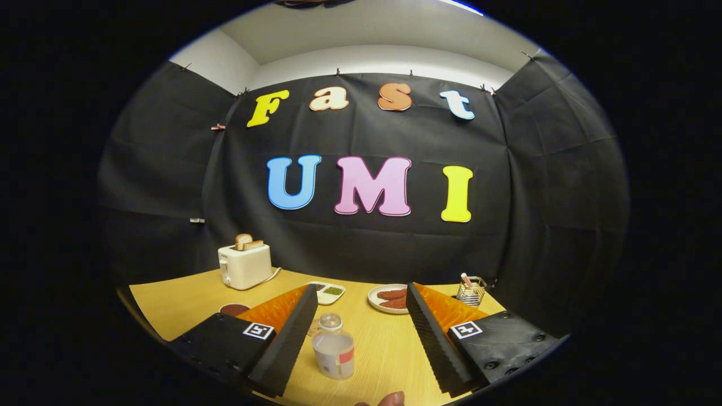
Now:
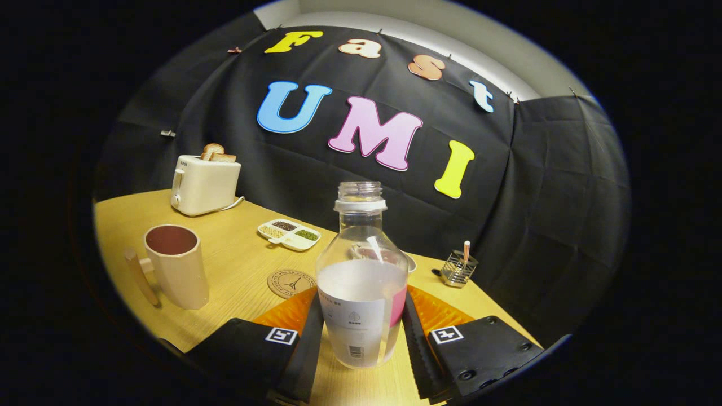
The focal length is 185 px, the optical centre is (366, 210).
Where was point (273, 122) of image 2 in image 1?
[284, 200]
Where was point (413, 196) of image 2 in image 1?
[424, 233]
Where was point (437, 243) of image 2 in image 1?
[463, 267]
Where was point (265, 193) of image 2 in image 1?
[296, 260]
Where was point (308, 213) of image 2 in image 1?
[336, 271]
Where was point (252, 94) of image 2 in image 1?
[256, 174]
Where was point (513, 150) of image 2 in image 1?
[510, 147]
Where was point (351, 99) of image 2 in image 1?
[340, 161]
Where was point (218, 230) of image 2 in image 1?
[265, 300]
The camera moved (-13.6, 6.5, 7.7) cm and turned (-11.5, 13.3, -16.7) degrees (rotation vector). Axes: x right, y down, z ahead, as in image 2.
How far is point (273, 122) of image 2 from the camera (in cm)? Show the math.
Match in image 1: (284, 200)
Lens distortion: too large to triangulate
Depth by eye ≈ 62.2 cm
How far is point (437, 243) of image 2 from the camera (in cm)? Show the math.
Match in image 1: (463, 267)
Lens distortion: too large to triangulate
Depth by eye ≈ 78.5 cm
